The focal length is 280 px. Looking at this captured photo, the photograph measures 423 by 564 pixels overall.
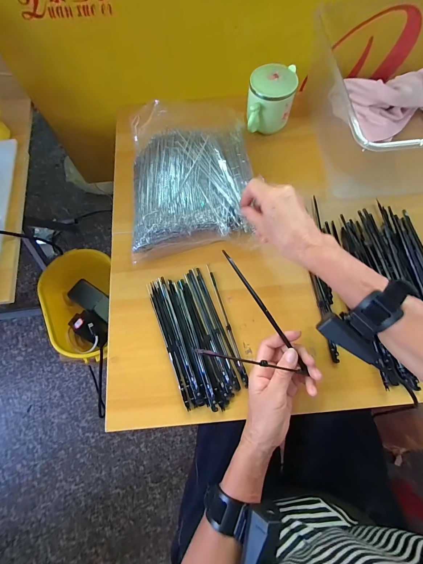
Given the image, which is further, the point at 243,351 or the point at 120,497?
the point at 120,497

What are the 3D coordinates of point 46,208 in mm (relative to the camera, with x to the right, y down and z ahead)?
(-659, -293, 1099)

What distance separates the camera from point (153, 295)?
0.420 meters

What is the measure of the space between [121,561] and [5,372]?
0.637 metres

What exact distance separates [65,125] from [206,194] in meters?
0.390

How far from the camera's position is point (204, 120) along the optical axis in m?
0.493

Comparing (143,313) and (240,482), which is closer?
(240,482)

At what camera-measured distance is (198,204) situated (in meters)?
0.419

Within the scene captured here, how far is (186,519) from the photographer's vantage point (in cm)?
41.7

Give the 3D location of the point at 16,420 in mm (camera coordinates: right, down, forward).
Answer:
(-597, 425, 843)

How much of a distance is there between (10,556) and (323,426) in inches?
35.51

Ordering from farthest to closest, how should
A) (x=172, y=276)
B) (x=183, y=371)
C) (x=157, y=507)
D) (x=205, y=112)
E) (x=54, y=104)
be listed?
(x=157, y=507), (x=54, y=104), (x=205, y=112), (x=172, y=276), (x=183, y=371)

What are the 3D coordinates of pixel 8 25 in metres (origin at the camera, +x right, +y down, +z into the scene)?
(-0.316, -0.399, 0.429)

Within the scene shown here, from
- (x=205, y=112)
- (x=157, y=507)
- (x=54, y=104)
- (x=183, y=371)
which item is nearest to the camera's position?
(x=183, y=371)

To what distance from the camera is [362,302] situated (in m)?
0.298

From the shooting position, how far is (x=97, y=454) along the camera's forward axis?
81.5 centimetres

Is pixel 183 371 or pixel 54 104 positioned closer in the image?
pixel 183 371

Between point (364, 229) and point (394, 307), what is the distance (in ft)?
0.685

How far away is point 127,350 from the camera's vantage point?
1.317 feet

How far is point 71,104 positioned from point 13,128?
0.392 ft

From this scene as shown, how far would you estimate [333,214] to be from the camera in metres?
0.461

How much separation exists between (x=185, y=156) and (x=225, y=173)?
0.227ft

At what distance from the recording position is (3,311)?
3.099ft
